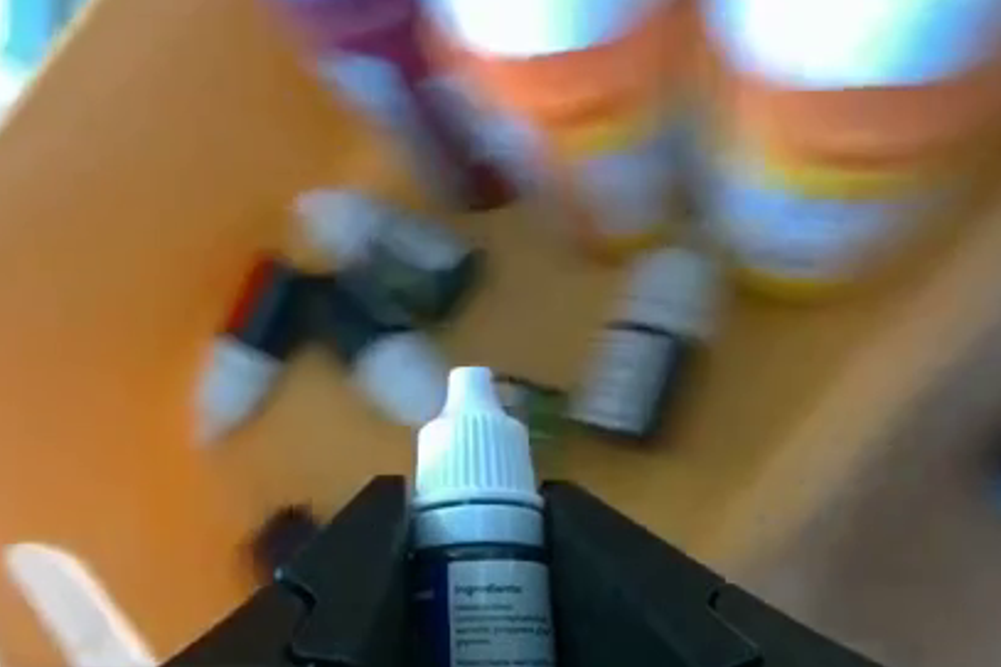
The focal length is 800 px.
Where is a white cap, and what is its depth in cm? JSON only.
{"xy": [473, 441], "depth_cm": 10.0}
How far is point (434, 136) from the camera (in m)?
0.153
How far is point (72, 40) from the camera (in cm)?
14.0
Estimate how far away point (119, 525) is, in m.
0.166
